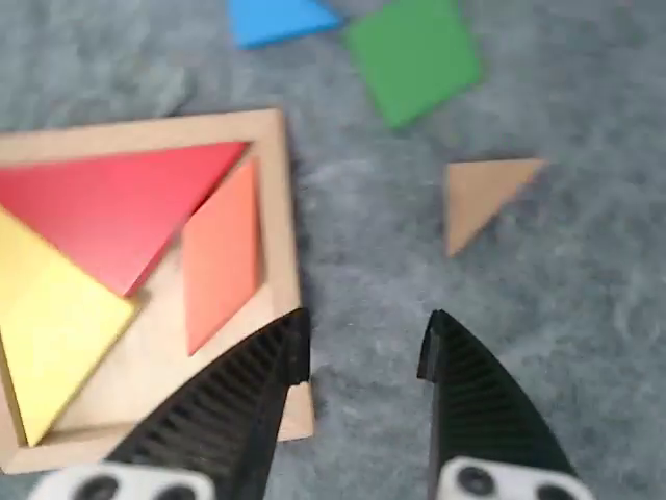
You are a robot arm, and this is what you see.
1. In this photo, does the spot at 61,238 lie less than 8 cm from the point the shot was taken from?
A. Yes
B. No
B. No
2. In this photo, does the green square seen at 414,57 lie less than 8.4 cm from the point the shot was taken from?
A. Yes
B. No
B. No
3. In this photo, does the spot at 359,328 lie less than 10 cm from the point the shot was taken from?
A. No
B. Yes
A. No
4. In this photo, does the spot at 520,55 lie less than 20 cm from the point the shot was taken from?
A. Yes
B. No
A. Yes
5. In this photo, does the spot at 163,105 lie less than 40 cm from the point the shot was taken from?
A. Yes
B. No
A. Yes
6. In this photo, does the spot at 358,358 lie less than 30 cm from the point the shot was taken from?
A. No
B. Yes
B. Yes
7. distance from the spot at 164,366 to the green square seen at 414,57?
A. 7.8 cm
B. 2.2 cm
C. 14.8 cm
D. 4.1 cm
C. 14.8 cm
